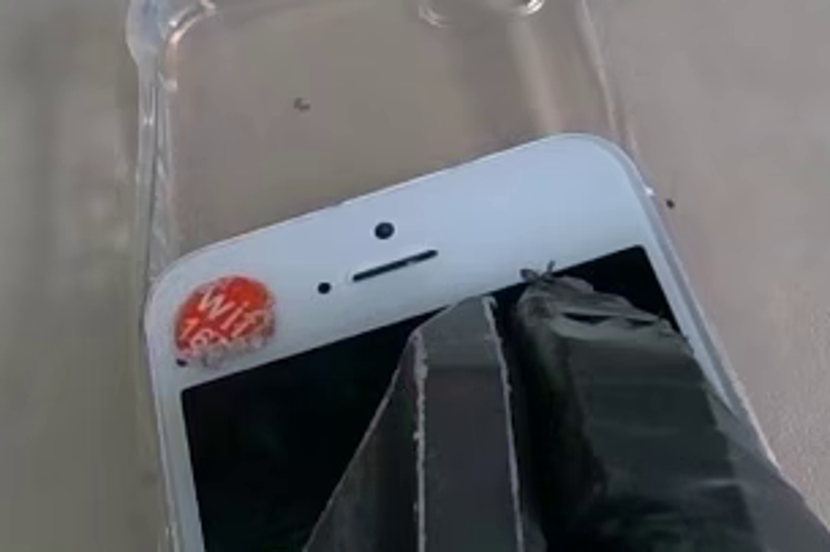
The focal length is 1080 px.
* **the small red sticker width across:** 1.1 centimetres
